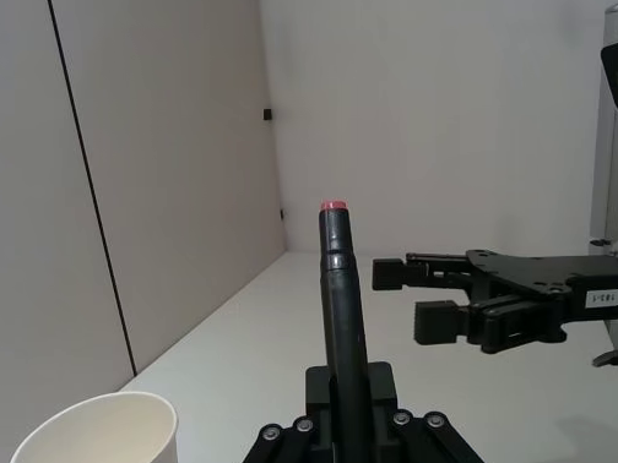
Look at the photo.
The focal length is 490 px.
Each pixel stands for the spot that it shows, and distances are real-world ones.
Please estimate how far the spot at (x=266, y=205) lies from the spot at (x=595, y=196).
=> 51.4 centimeters
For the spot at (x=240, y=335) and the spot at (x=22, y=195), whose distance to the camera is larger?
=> the spot at (x=240, y=335)
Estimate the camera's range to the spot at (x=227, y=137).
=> 71.2 centimeters
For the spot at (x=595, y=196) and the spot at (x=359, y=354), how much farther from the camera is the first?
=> 52.7 centimeters
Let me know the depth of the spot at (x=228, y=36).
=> 69.2 centimeters
